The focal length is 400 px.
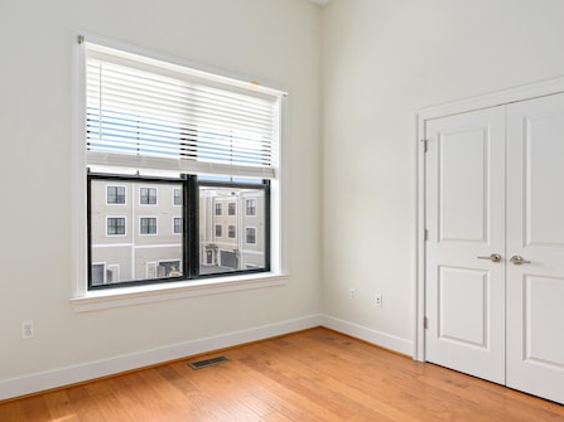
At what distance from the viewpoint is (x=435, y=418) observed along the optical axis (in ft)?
8.39

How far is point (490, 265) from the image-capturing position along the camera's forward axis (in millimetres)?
3167

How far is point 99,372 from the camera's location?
115 inches

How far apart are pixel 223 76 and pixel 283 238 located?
1.71 meters

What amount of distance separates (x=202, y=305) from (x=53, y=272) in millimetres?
1277

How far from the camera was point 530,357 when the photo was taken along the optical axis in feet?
9.63

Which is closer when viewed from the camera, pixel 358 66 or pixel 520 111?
pixel 520 111

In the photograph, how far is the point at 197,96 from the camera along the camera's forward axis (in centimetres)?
356

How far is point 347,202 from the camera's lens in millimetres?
4249

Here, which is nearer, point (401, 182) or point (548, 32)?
point (548, 32)

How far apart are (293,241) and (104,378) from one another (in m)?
2.21

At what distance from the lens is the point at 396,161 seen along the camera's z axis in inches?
149

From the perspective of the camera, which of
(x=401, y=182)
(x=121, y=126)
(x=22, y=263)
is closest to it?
(x=22, y=263)

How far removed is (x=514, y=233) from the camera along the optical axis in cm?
302

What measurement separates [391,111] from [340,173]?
83cm

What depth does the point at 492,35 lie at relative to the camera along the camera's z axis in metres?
3.15

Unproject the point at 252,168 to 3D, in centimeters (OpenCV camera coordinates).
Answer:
(-30, -43, 399)

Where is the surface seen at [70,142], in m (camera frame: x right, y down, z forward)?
(-1.54, -0.49, 2.81)

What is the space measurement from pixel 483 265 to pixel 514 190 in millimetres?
611

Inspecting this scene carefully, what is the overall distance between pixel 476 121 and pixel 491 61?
0.46 m

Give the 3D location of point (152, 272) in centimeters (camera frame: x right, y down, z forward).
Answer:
(-113, 54, 340)

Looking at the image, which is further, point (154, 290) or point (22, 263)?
point (154, 290)

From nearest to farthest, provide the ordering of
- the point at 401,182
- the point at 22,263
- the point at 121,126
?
the point at 22,263 → the point at 121,126 → the point at 401,182
